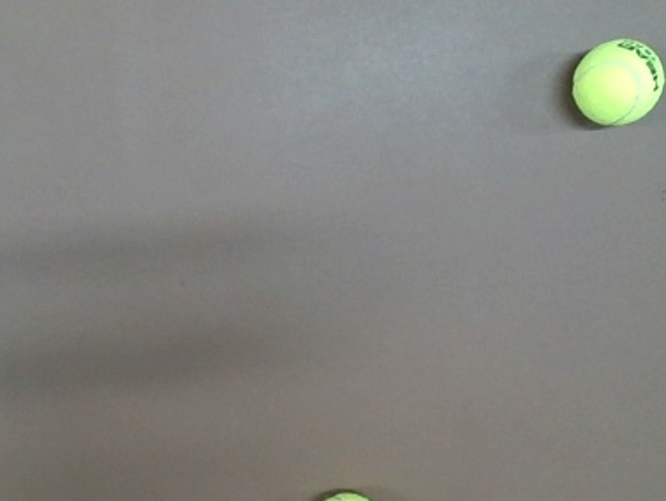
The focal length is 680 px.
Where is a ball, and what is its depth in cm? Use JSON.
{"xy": [621, 76], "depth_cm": 52.5}
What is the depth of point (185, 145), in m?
0.594
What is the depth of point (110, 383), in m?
0.638
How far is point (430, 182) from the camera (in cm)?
59.6
